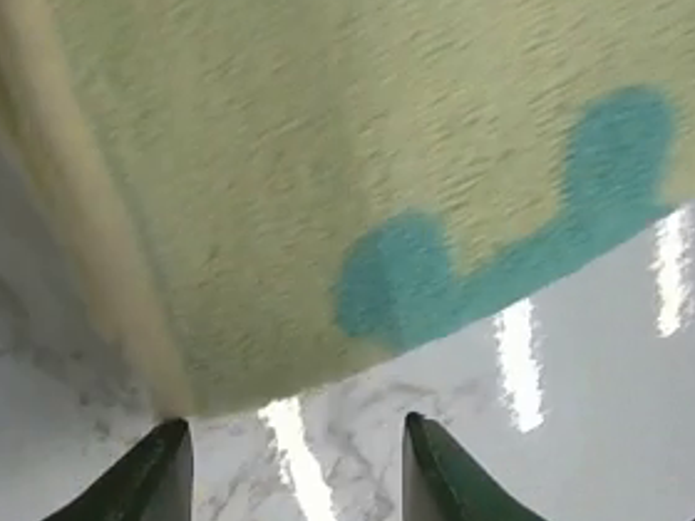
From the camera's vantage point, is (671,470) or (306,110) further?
(671,470)

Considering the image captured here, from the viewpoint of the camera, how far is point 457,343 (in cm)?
19.0

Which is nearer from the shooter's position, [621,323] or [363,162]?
[363,162]

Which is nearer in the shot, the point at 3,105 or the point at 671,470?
the point at 3,105

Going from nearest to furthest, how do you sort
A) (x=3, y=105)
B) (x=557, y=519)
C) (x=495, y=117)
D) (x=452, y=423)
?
(x=3, y=105) < (x=495, y=117) < (x=452, y=423) < (x=557, y=519)

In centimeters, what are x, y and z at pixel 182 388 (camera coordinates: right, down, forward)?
(-2.5, 1.9, 14.6)

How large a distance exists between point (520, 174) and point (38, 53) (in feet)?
0.24

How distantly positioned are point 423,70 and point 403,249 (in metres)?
0.03

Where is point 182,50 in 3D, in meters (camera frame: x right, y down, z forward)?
(-0.020, -0.025, 0.120)

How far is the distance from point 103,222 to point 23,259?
16 millimetres

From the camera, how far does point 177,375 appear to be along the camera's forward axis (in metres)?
0.14

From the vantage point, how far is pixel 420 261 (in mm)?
148

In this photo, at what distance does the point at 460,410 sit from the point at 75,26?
0.385ft

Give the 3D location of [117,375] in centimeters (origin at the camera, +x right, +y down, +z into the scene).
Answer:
(-3.6, 1.8, 15.0)

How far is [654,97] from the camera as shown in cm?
15.8

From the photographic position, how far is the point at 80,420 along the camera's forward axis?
15.0cm

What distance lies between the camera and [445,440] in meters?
0.13

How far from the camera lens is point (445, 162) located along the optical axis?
5.66 inches

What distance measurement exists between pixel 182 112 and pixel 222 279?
0.03m

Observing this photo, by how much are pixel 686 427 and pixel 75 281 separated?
0.17 metres

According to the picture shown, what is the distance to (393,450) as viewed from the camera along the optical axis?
19.4 cm

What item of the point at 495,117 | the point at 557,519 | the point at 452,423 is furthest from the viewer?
the point at 557,519

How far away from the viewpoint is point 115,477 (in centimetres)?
11.4
